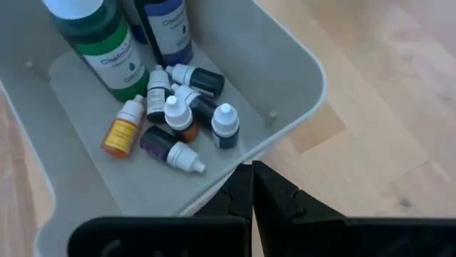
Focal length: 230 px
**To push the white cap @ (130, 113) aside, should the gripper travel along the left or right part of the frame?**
Left.

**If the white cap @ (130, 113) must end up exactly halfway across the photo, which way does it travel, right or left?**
Right.

